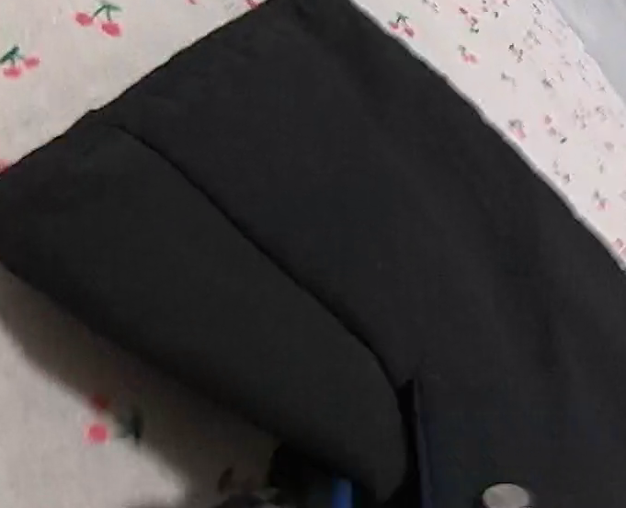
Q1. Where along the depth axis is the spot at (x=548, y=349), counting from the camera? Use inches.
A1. 6.4 inches

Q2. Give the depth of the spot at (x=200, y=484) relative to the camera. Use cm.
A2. 9.7 centimetres

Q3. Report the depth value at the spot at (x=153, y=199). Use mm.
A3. 105 millimetres

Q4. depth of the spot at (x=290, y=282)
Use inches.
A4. 4.5 inches

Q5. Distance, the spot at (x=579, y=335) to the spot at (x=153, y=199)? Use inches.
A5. 5.6 inches

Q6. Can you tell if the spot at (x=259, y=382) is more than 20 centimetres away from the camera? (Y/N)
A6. N

